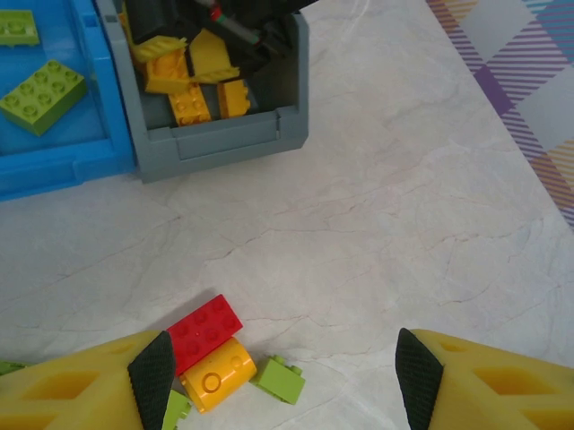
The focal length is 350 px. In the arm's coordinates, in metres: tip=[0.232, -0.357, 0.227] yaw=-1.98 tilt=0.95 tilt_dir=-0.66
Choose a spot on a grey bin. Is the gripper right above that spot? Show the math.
Grey bin: pixel (273, 127)
Spot straight below the gripper: (200, 374)
Offset right in the image ≈ 0.041 m
Offset up in the image ≈ 0.198 m
Image right, in the arm's axes = (cos(yaw), sin(yaw)) = (cos(-1.98), sin(-1.98)) = (-0.398, -0.917)
Image up, in the arm's axes = (-sin(yaw), cos(yaw)) = (0.917, -0.398)
Move = offset right × image right + offset up × image up = 0.041 × (-0.398, -0.917) + 0.198 × (0.917, -0.398) = (0.165, -0.116) m
Goal = tip + move = (0.232, -0.357) + (0.165, -0.116) = (0.397, -0.473) m
Length of the move = √(0.165² + (-0.116)²) = 0.202 m
Lined up (within 0.02 m)? 0.202 ≥ 0.02, so no
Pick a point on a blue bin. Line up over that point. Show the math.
Blue bin: pixel (86, 147)
Spot straight below the gripper: (200, 374)
Offset right in the image ≈ -0.099 m
Offset up in the image ≈ 0.147 m
Image right, in the arm's axes = (cos(yaw), sin(yaw)) = (cos(-1.98), sin(-1.98)) = (-0.398, -0.917)
Image up, in the arm's axes = (-sin(yaw), cos(yaw)) = (0.917, -0.398)
Move = offset right × image right + offset up × image up = -0.099 × (-0.398, -0.917) + 0.147 × (0.917, -0.398) = (0.174, 0.032) m
Goal = tip + move = (0.232, -0.357) + (0.174, 0.032) = (0.406, -0.325) m
Length of the move = √(0.174² + 0.032²) = 0.177 m
Lined up before moving (within 0.02 m)? 0.177 ≥ 0.02, so no
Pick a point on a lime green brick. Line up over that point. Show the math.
Lime green brick: pixel (282, 381)
Spot straight below the gripper: (200, 374)
Offset right in the image ≈ 0.058 m
Offset up in the image ≈ -0.004 m
Image right, in the arm's axes = (cos(yaw), sin(yaw)) = (cos(-1.98), sin(-1.98)) = (-0.398, -0.917)
Image up, in the arm's axes = (-sin(yaw), cos(yaw)) = (0.917, -0.398)
Move = offset right × image right + offset up × image up = 0.058 × (-0.398, -0.917) + (-0.004) × (0.917, -0.398) = (-0.027, -0.052) m
Goal = tip + move = (0.232, -0.357) + (-0.027, -0.052) = (0.205, -0.409) m
Length of the move = √((-0.027)² + (-0.052)²) = 0.059 m
Lined up before moving (within 0.02 m)? 0.059 ≥ 0.02, so no
